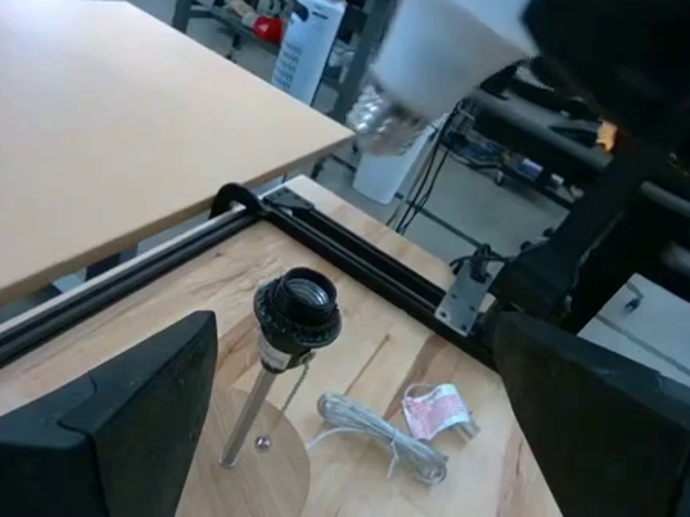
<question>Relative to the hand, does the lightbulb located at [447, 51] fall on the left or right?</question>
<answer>I'd say right.</answer>
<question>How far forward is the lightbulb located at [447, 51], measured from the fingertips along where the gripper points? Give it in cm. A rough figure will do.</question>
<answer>Approx. 6 centimeters.</answer>
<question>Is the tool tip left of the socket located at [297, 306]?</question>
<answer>Nope</answer>
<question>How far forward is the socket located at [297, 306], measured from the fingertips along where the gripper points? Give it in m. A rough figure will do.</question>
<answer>0.15 meters in the pointing direction.</answer>
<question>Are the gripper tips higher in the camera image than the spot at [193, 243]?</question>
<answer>Nope.</answer>
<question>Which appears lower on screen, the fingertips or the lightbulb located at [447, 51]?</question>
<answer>The fingertips are lower in the photo.</answer>
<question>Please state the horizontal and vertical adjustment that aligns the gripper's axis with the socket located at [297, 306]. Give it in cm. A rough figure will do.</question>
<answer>The gripper should go 2 centimeters left and 7 centimeters down.</answer>
